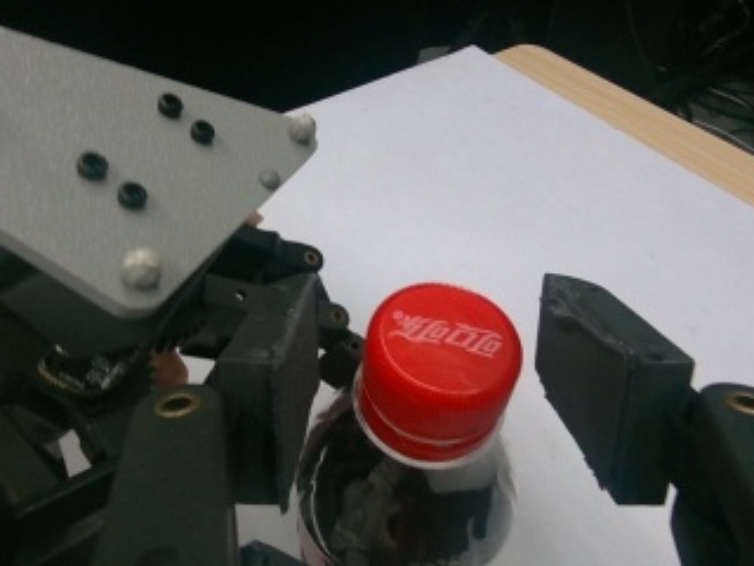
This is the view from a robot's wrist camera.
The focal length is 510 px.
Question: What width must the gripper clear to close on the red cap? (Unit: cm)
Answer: Around 3.0 centimeters, I'd say.

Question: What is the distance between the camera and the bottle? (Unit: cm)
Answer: Depth: 11.9 centimeters.

